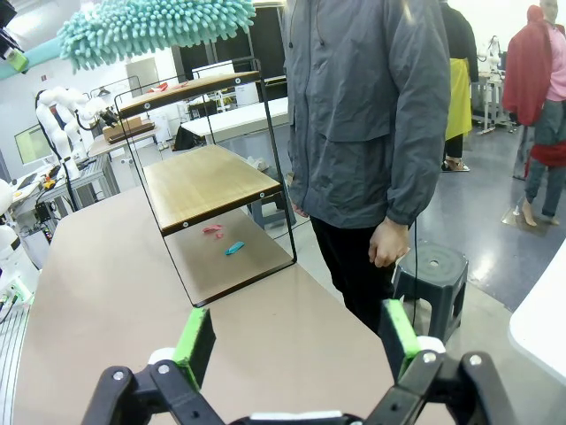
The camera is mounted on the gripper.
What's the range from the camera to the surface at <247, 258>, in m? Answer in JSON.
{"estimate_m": 0.631}
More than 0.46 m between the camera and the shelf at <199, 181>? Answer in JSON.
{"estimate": true}
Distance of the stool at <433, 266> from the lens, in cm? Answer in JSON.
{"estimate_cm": 112.7}
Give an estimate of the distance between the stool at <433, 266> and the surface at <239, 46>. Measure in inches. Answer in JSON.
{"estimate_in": 275.0}
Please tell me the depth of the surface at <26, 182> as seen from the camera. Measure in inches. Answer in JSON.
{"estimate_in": 83.3}
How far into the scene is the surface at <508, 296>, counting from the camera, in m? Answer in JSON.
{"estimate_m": 1.285}
